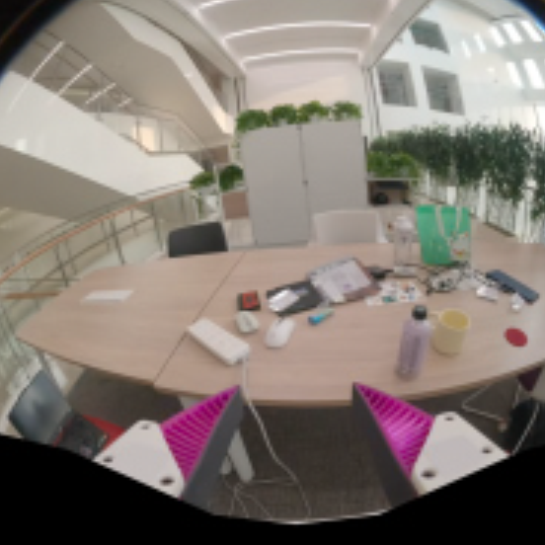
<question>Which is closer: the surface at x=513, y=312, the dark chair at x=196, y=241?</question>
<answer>the surface at x=513, y=312</answer>
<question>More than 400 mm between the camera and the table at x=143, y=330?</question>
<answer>yes</answer>
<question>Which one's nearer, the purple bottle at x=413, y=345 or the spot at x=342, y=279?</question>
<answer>the purple bottle</answer>
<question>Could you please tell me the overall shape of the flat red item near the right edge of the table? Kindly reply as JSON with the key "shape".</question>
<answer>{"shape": "round"}</answer>
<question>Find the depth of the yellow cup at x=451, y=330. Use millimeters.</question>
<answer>approx. 494 mm</answer>
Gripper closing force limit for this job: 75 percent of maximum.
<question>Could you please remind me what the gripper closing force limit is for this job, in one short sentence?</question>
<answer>The gripper closing force limit is 75 percent of maximum.</answer>
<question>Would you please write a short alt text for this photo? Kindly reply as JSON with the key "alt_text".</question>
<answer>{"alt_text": "Wide-angle view of a cluttered wooden table in a bright indoor space with green plants, with two gripper fingers in the foreground."}</answer>
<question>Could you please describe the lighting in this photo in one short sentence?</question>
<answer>The scene is brightly and evenly lit.</answer>
